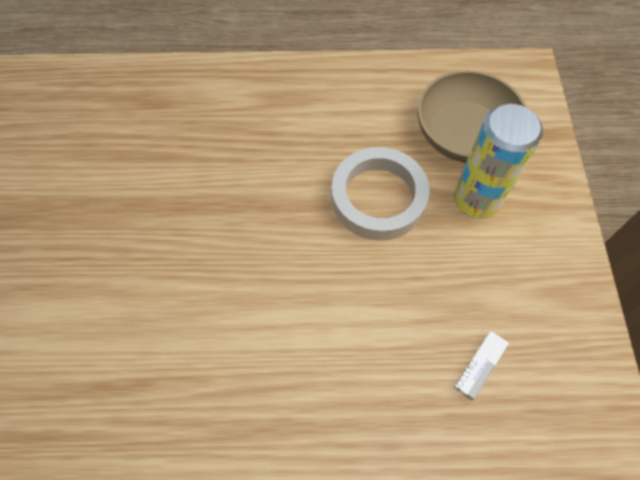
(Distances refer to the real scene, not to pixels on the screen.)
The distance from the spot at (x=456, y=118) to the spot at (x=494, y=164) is 6.6 inches.
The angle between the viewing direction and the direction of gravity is 26 deg.
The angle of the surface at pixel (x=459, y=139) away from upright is 90 deg.
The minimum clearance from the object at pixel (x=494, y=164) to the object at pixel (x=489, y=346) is 5.0 inches.
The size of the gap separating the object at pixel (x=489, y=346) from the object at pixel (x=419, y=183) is 5.2 inches.
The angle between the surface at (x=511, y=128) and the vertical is 90 deg.
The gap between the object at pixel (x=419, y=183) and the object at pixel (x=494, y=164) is 1.2 inches.
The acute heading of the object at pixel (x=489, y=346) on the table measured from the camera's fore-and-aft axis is 37 deg.
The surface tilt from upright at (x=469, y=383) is 89 deg.
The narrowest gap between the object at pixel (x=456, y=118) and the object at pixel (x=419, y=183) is 1.1 inches.
